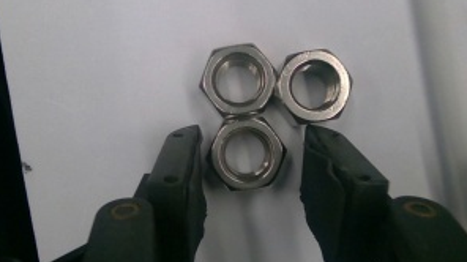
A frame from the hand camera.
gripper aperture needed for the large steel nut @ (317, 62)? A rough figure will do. 2 centimetres.
